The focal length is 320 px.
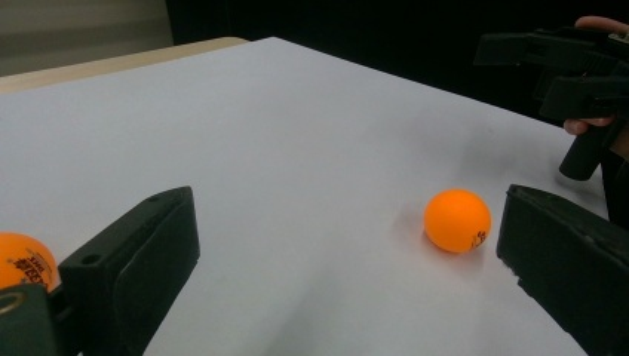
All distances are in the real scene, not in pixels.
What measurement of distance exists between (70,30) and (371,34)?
1.194 m

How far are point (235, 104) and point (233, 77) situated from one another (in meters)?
0.076

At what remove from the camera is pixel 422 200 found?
252 mm

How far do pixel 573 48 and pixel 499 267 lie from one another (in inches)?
6.87

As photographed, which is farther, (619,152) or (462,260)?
(619,152)

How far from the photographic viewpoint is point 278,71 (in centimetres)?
43.5

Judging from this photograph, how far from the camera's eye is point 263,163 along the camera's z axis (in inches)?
10.39

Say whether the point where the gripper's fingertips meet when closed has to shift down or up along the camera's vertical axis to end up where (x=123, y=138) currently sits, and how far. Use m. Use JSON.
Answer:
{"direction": "up", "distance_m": 0.040}

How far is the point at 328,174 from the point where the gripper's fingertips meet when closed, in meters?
0.151

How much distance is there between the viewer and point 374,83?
0.445m

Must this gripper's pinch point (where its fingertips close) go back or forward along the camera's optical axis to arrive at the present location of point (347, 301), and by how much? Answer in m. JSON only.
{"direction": "forward", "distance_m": 0.060}

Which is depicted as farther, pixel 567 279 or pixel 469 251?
pixel 469 251

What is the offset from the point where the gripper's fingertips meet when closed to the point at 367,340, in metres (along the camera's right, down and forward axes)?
(0.016, 0.073, 0.045)

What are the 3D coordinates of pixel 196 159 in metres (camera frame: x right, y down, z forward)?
(-0.095, -0.015, 0.257)

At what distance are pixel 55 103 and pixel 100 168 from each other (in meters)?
0.123

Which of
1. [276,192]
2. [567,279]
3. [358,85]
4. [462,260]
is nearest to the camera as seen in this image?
[567,279]

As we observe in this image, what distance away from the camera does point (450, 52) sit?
78.9cm

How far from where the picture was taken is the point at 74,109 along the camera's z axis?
29.3 cm

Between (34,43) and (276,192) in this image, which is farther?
(34,43)

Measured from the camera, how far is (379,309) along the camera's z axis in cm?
17.3

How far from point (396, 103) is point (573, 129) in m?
0.186

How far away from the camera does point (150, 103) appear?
0.320 meters

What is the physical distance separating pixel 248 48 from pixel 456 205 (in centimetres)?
41.9

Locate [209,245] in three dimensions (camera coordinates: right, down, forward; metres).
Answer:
(-0.063, 0.040, 0.192)

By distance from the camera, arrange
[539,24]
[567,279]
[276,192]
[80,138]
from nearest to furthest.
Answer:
[567,279]
[276,192]
[80,138]
[539,24]

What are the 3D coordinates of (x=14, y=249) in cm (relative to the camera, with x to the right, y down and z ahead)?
(-12.5, 3.0, 13.3)

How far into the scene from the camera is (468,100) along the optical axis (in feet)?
1.457
